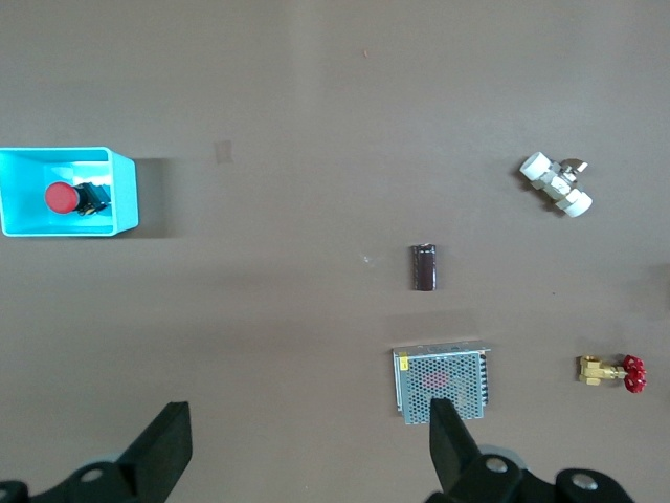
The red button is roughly 3.9 cm across.
